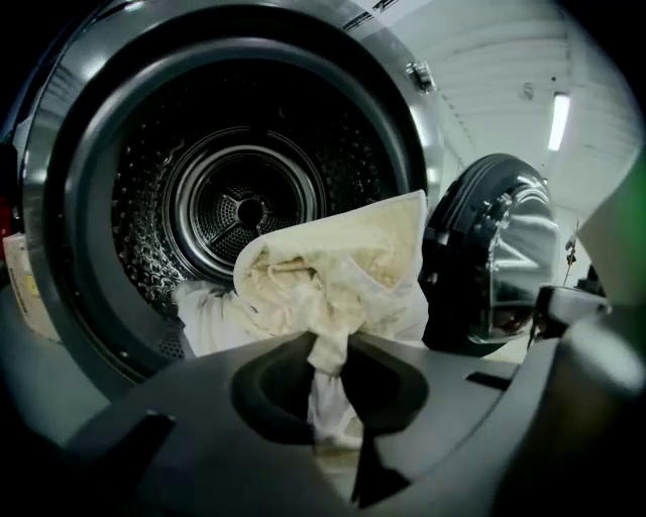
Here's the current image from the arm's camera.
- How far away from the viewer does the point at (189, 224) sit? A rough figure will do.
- 40 cm
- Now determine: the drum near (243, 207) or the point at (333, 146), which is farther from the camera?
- the drum near (243, 207)
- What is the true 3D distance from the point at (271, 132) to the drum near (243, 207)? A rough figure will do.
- 28 cm
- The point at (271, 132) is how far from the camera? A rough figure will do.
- 42 cm
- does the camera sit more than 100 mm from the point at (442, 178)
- yes
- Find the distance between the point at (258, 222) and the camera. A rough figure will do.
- 53 cm
